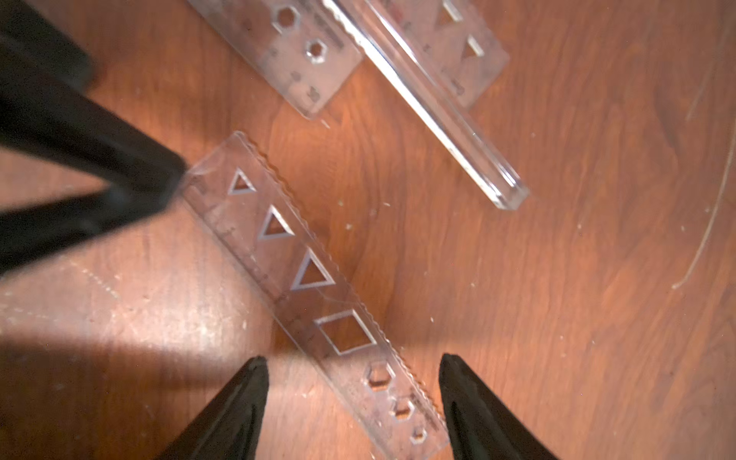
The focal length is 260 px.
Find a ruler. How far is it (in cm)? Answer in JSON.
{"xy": [236, 197], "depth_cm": 9.4}
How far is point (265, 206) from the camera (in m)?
0.096
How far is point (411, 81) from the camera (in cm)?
9.9
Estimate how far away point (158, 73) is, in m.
0.083
